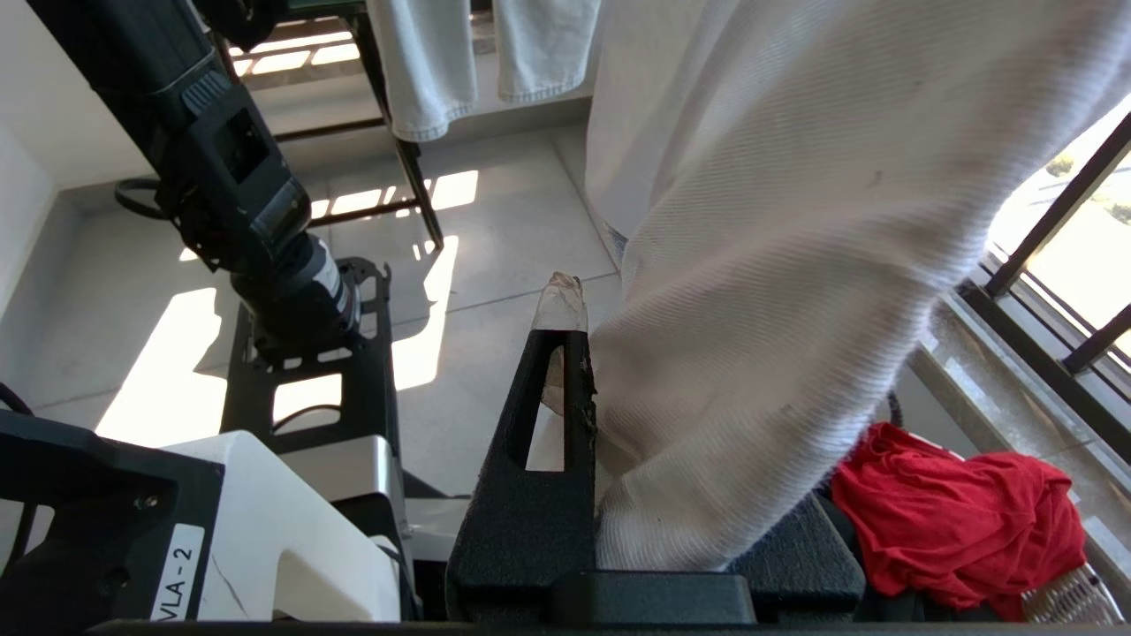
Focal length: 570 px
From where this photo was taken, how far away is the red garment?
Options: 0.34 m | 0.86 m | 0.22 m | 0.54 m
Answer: 0.54 m
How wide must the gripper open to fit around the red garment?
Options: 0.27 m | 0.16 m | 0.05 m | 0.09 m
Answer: 0.16 m
